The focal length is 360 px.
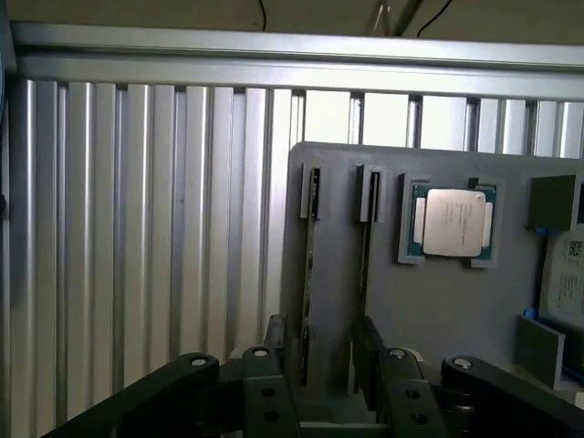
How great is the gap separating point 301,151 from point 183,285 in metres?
0.123

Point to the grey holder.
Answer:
(411, 311)

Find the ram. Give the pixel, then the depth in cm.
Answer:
(309, 275), 23.6 cm

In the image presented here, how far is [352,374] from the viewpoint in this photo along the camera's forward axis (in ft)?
0.756

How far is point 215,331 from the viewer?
0.250 m

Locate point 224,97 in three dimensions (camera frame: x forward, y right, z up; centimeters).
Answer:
(24.4, -4.6, 8.6)

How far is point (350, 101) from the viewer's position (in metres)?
0.245

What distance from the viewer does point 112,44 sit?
238 millimetres

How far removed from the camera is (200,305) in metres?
0.250

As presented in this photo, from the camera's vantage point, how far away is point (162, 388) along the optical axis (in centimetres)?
8.7

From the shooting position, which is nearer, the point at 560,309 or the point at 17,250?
the point at 560,309

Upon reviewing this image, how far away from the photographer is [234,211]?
0.249 meters

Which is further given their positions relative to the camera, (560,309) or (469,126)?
(469,126)

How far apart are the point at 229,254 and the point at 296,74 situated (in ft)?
0.429

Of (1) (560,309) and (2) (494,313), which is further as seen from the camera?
(2) (494,313)

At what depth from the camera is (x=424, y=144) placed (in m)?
0.244

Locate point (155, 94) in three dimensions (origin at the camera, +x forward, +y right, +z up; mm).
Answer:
(243, -93, 88)

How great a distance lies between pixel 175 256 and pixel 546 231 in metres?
0.250

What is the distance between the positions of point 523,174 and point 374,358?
0.196 meters
